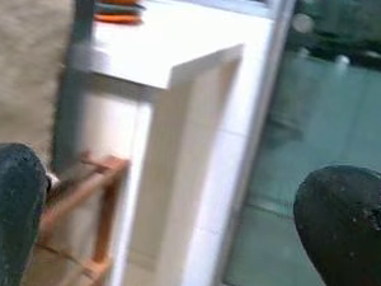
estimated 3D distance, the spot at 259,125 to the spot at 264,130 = 0.06 m
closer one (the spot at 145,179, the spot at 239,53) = the spot at 145,179
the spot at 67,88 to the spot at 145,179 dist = 0.26 m
